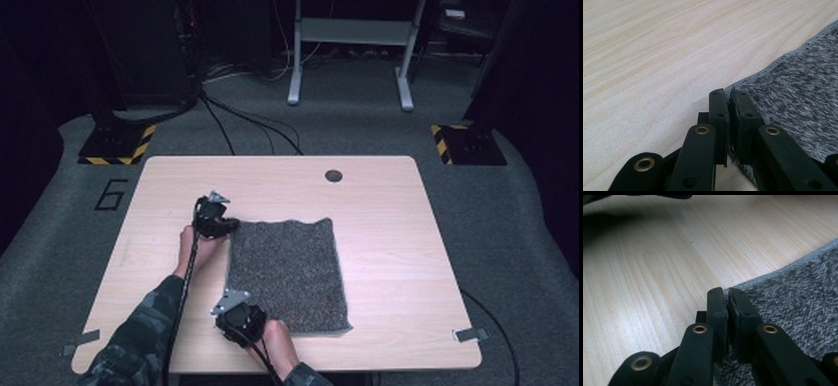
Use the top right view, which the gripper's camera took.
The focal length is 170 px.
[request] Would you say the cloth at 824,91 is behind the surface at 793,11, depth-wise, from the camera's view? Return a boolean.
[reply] false
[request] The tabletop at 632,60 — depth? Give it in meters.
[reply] That's 0.13 m.
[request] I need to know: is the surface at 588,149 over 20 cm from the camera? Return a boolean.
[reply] false
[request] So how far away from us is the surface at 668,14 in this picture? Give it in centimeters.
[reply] Estimated at 15 cm.
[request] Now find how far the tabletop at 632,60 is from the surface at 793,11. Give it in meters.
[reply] Close to 0.15 m.
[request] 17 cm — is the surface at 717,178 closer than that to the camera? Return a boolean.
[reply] true
